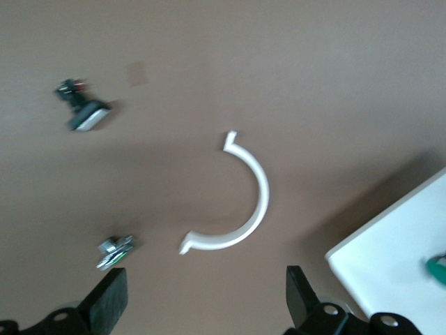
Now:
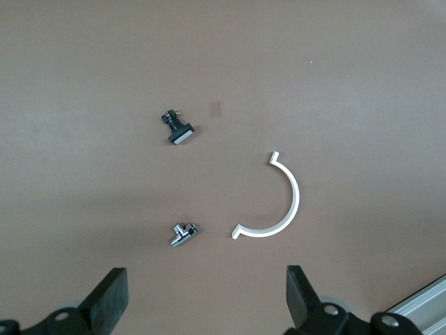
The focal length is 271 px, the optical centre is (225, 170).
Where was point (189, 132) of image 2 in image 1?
[101, 111]
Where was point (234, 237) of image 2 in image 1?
[183, 251]
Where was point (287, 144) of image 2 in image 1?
[248, 119]
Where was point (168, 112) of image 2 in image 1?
[65, 83]
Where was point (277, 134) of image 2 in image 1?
[232, 105]
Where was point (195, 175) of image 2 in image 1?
[121, 172]
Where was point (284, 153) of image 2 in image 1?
[245, 132]
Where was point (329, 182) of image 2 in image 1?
[308, 167]
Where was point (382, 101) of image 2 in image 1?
[382, 46]
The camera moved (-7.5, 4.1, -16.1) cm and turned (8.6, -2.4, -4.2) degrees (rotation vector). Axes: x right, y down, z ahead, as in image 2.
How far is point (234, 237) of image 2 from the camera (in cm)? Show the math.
Match in image 1: (183, 251)
Lens distortion: small
With the camera's turn undone = (183, 251) rotated by (-8.6, 2.4, 4.2) degrees = (185, 294)
Shift in y = 294 - 237 = 57 px
Pixels from centre = 294 - 170 = 124 px
Depth = (focal length · move down - pixels from centre · move ahead) / shift = (271 · 4.1 - 124 · (-16.1)) / 57 = (1111.1 - (-1996.4)) / 57 = 3107.5 / 57 = 54.5 cm
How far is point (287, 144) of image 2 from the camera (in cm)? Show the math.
Match in image 1: (248, 119)
Lens distortion: small
With the camera's turn undone = (248, 119) rotated by (-8.6, 2.4, 4.2) degrees = (261, 162)
Shift in x = 261 - 287 = -26 px
Pixels from centre = 261 - 225 = 36 px
Depth = (focal length · move right - pixels from centre · move ahead) / shift = (271 · (-7.5) - 36 · (-16.1)) / (-26) = (-2032.5 - (-579.6)) / (-26) = -1452.9 / (-26) = 55.9 cm
